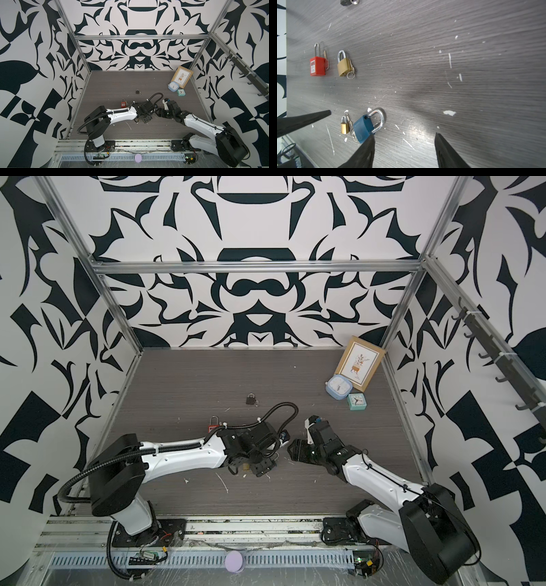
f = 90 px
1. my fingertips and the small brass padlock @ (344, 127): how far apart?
16.9 centimeters
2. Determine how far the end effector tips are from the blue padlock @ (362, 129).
10.1 centimeters
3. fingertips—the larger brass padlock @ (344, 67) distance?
18.5 centimeters
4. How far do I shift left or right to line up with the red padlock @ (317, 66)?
left by 22.8 centimeters
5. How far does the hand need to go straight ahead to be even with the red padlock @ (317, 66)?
18.3 centimeters
